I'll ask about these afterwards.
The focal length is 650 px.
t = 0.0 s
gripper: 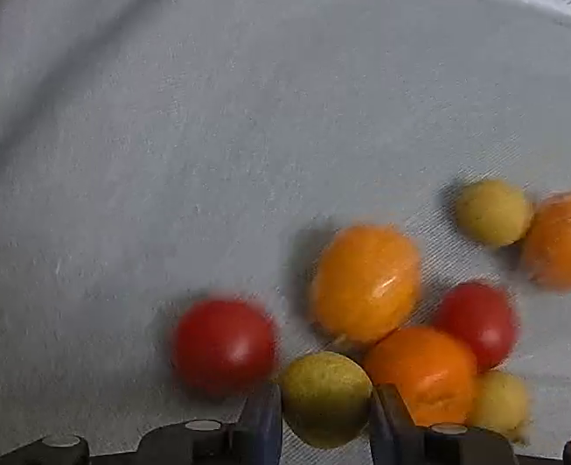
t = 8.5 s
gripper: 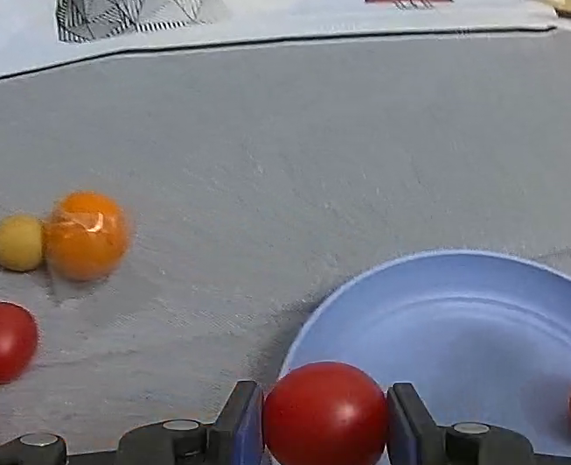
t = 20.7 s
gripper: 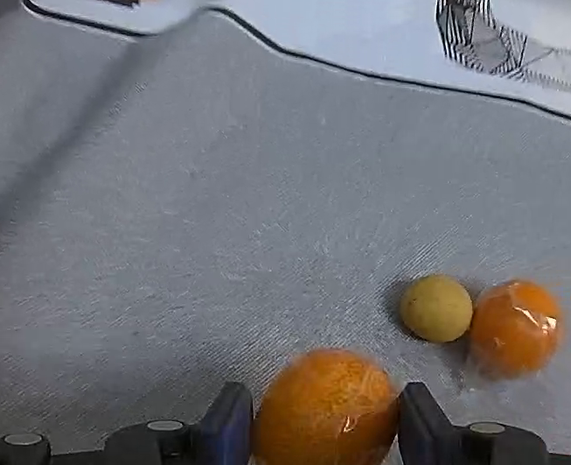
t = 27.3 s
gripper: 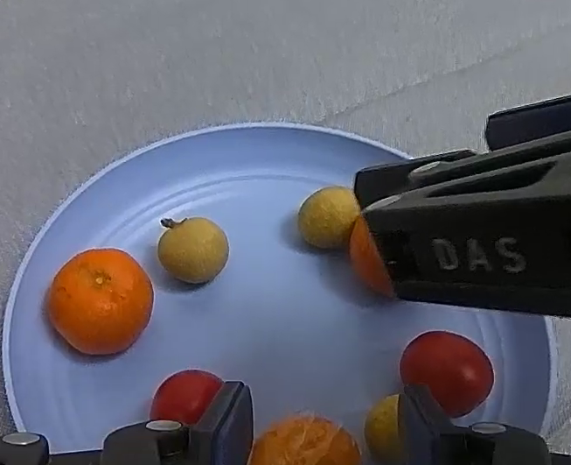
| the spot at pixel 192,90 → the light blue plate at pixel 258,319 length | 14 cm |
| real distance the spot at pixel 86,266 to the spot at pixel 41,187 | 8 cm |
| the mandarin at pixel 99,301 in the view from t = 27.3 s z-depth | 22 cm |
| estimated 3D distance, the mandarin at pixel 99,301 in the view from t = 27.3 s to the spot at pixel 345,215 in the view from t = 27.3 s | 10 cm |
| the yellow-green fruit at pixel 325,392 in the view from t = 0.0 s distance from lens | 14 cm |
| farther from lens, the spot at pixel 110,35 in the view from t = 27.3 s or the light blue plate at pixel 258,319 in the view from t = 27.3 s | The spot at pixel 110,35 in the view from t = 27.3 s |
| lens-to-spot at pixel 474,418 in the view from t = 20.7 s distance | 24 cm |
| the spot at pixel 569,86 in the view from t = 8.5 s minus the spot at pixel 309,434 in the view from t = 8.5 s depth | 31 cm |
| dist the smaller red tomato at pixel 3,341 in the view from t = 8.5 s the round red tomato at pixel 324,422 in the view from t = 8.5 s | 16 cm |
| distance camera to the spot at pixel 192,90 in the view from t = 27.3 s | 33 cm |
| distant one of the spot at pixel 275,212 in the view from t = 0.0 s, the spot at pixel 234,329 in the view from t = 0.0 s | The spot at pixel 275,212 in the view from t = 0.0 s |
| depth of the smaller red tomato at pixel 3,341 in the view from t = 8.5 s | 24 cm |
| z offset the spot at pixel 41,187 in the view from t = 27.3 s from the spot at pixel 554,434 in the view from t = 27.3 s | 6 cm |
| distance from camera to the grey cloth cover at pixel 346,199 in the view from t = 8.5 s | 35 cm |
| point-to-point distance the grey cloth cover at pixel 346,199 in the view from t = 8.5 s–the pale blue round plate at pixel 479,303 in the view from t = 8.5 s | 9 cm |
